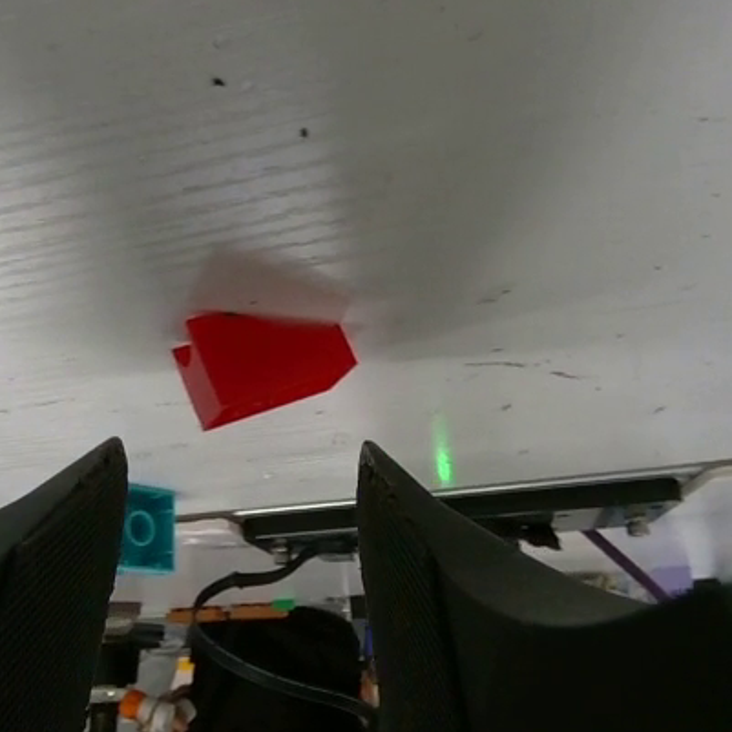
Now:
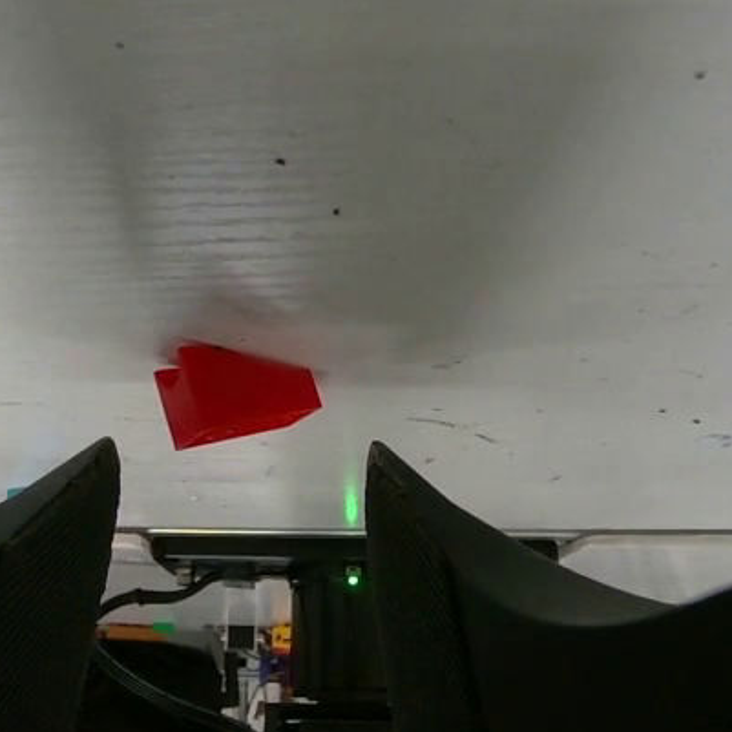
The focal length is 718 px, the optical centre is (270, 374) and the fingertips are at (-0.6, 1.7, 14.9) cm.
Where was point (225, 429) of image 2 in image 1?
[252, 403]
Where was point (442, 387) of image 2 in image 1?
[496, 324]
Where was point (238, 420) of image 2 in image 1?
[264, 391]
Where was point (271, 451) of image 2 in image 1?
[330, 418]
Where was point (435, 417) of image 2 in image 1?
[497, 358]
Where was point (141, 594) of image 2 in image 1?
[239, 577]
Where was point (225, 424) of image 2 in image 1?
[249, 397]
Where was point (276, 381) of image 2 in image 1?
[300, 343]
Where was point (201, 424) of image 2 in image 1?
[220, 400]
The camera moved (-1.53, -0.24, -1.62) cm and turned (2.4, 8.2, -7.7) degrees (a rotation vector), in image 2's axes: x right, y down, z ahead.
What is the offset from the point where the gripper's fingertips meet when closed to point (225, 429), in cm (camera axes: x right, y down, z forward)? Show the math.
Match in image 1: (252, 403)
Lens distortion: small
Without the rotation = (252, 403) rotated by (-2.4, -8.2, 7.7) degrees = (142, 424)
Parallax in x = 142 − 225 = -83 px
Pixels from centre = 142 − 270 = -128 px
Depth = (focal length × move right − pixels from centre × move ahead) ÷ parallax = (718 × (-1.53) − (-128) × (-1.62)) ÷ (-83) = (-1098.54 − 207.36) ÷ (-83) = -1305.9 ÷ (-83) = 15.7 cm
Right of the camera = (x − centre x) × depth ÷ focal length = (225 − 270) × 15.7 ÷ 718 = -1.0 cm
Down from the camera = (y − centre y) × depth ÷ focal length = (429 − 374) × 15.7 ÷ 718 = 1.2 cm
Offset = (right, down, depth) − fingertips = (-1.0, 1.2, 15.7) − (-0.6, 1.7, 14.9) = (-0.4, -0.5, 0.8) cm
Between the fingers? maybe
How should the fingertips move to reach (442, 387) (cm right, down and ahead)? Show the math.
Match in image 1: (496, 324)
Lens distortion: small
Without the rotation = (496, 324) rotated by (-2.4, -8.2, 7.7) degrees = (390, 378)
Parallax in x = 390 − 442 = -52 px
Pixels from centre = 390 − 270 = 120 px
Depth = (focal length × move right − pixels from centre × move ahead) ÷ parallax = (718 × (-1.53) − 120 × (-1.62)) ÷ (-52) = (-1098.54 − (-194.4)) ÷ (-52) = -904.14 ÷ (-52) = 17.4 cm
Right of the camera = (x − centre x) × depth ÷ focal length = (442 − 270) × 17.4 ÷ 718 = 4.2 cm
Down from the camera = (y − centre y) × depth ÷ focal length = (387 − 374) × 17.4 ÷ 718 = 0.3 cm
Offset = (right, down, depth) − fingertips = (4.2, 0.3, 17.4) − (-0.6, 1.7, 14.9) = (4.8, -1.4, 2.5) cm
Between the fingers? no
